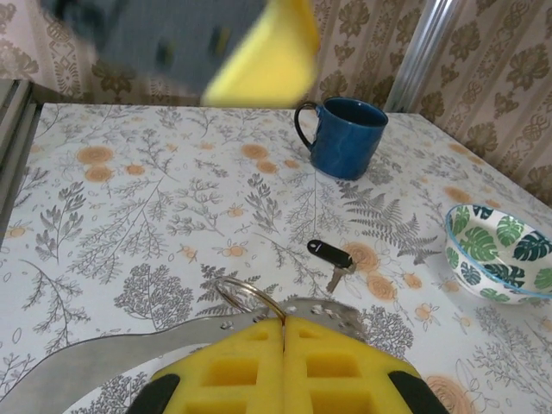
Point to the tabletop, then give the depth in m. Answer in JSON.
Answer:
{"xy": [129, 224], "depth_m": 0.327}

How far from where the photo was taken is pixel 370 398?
5.7 centimetres

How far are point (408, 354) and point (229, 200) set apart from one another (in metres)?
0.235

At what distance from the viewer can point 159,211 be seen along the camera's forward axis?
0.350 meters

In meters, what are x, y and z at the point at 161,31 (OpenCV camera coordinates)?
(-0.034, -0.051, 0.096)

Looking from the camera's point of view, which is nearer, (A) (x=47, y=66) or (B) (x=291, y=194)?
(B) (x=291, y=194)

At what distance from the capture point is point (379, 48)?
0.701m

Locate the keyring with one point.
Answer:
[278,310]

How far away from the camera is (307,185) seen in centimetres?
43.8

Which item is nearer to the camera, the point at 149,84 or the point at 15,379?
the point at 15,379

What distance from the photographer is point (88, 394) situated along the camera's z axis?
0.685 feet

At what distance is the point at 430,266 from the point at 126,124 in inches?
17.07

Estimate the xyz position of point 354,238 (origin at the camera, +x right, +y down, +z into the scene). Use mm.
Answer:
(85, 35, 376)

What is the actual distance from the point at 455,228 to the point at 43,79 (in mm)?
624

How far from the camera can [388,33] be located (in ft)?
2.247

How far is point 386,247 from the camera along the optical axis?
373 millimetres

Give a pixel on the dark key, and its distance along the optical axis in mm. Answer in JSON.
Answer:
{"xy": [329, 254], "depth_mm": 342}

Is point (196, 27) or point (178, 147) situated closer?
point (196, 27)

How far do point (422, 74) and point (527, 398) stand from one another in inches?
25.97

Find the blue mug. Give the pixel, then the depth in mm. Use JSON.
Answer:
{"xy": [344, 138], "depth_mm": 420}

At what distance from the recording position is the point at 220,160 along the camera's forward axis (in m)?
0.445
